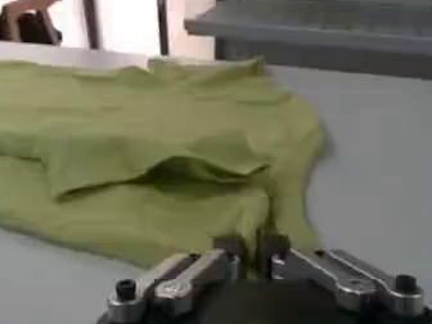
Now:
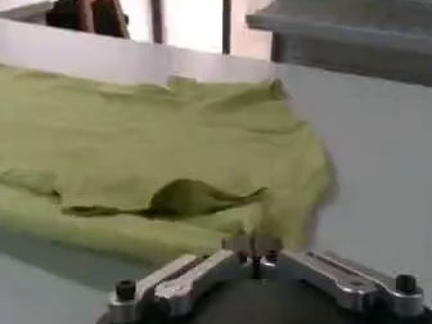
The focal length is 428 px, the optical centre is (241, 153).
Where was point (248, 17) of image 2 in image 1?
[187, 22]
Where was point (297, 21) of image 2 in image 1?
[240, 24]
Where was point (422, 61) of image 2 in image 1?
[367, 61]
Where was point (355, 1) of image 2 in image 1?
[296, 4]
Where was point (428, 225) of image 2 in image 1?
[411, 227]
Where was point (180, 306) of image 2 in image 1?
on the gripper
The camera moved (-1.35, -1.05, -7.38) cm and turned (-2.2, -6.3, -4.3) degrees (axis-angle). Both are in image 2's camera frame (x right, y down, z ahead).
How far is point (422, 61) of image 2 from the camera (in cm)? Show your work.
Same point in image 1: (367, 61)
Lens distortion: small
Corrected for the turn = (367, 61) rotated by (2.2, 6.3, 4.3) degrees = (429, 52)
Shift in y = 52 - 61 = -9 px, too small to triangulate
Estimated depth ≈ 136.4 cm
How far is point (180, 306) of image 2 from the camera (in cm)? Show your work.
Same point in image 1: it moves with the camera, so can't triangulate
Estimated depth ≈ 13.7 cm
